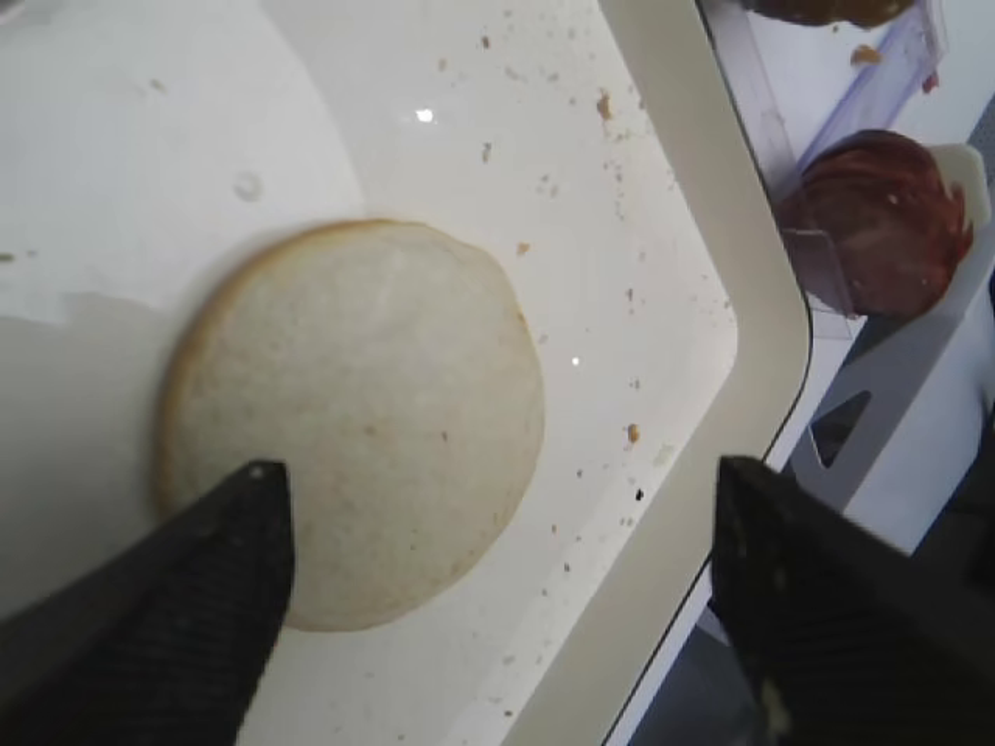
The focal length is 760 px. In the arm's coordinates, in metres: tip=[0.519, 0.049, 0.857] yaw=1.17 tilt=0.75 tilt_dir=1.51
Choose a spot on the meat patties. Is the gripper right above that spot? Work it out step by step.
Meat patties: at (874, 221)
Going straight down, the gripper lands at: (325, 438)
Offset right in the image ≈ 0.183 m
Offset up in the image ≈ 0.045 m
Image right, in the arm's axes = (cos(yaw), sin(yaw)) = (cos(1.17), sin(1.17)) = (0.390, 0.921)
Image up, in the arm's axes = (-sin(yaw), cos(yaw)) = (-0.921, 0.390)
Move = offset right * image right + offset up * image up = 0.183 * (0.390, 0.921) + 0.045 * (-0.921, 0.390) = (0.030, 0.186) m
New position = tip + move = (0.519, 0.049) + (0.030, 0.186) = (0.549, 0.235) m
Distance to move = sqrt(0.030^2 + 0.186^2) = 0.188 m
Lined up (within 0.02 m)? 0.188 >= 0.02, so no
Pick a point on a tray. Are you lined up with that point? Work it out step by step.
Tray: at (745, 310)
Going straight down, the gripper lands at: (325, 438)
Offset right in the image ≈ 0.177 m
Offset up in the image ≈ 0.013 m
Image right, in the arm's axes = (cos(yaw), sin(yaw)) = (cos(1.17), sin(1.17)) = (0.390, 0.921)
Image up, in the arm's axes = (-sin(yaw), cos(yaw)) = (-0.921, 0.390)
Move = offset right * image right + offset up * image up = 0.177 * (0.390, 0.921) + 0.013 * (-0.921, 0.390) = (0.057, 0.168) m
New position = tip + move = (0.519, 0.049) + (0.057, 0.168) = (0.576, 0.217) m
Distance to move = sqrt(0.057^2 + 0.168^2) = 0.177 m
Lined up (within 0.02 m)? 0.177 >= 0.02, so no
